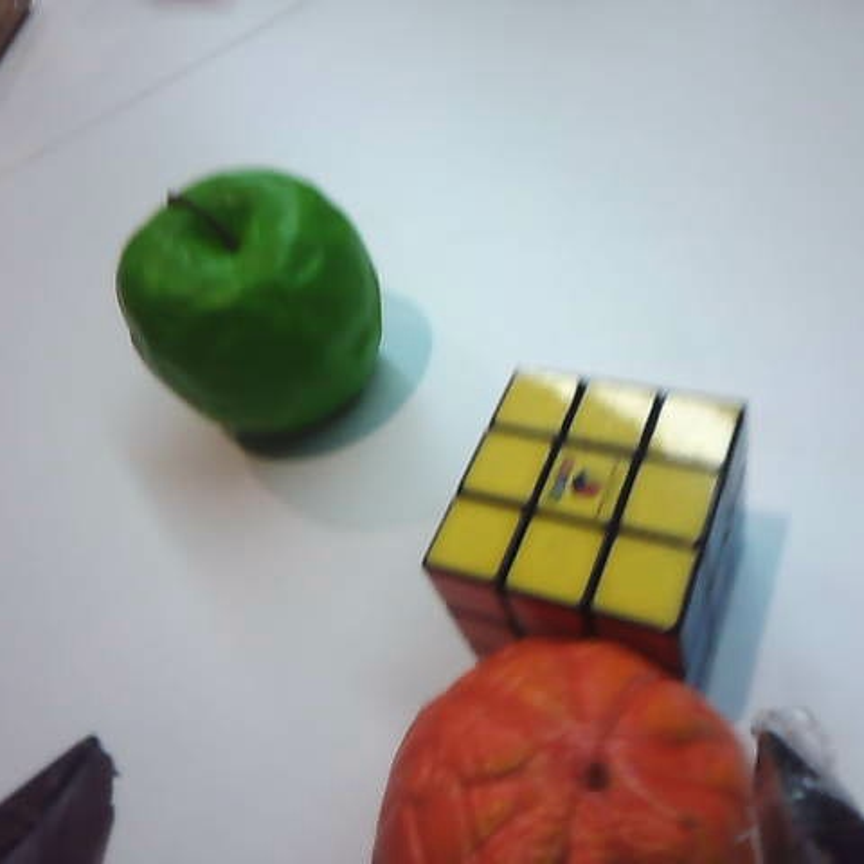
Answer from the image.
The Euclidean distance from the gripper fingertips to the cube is 8.3 cm.
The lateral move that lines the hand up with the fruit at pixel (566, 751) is 1.7 cm right.
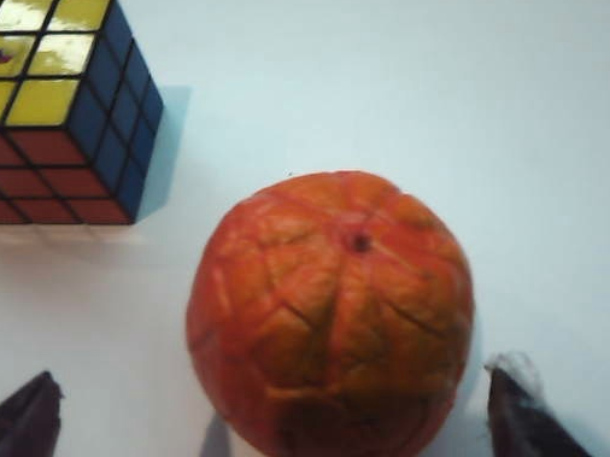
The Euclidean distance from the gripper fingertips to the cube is 10.9 cm.
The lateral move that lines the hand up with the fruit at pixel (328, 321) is 0.9 cm right.
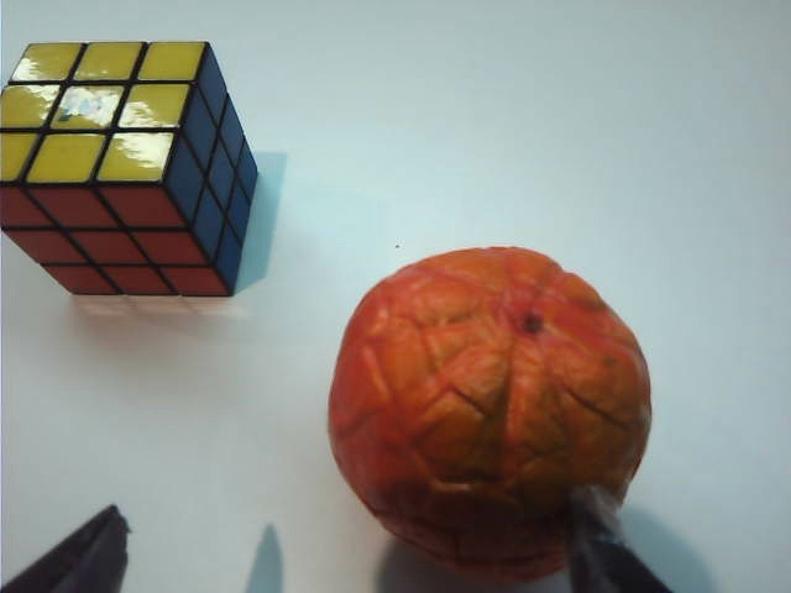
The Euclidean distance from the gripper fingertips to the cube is 10.4 cm.
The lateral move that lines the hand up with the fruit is 2.3 cm right.
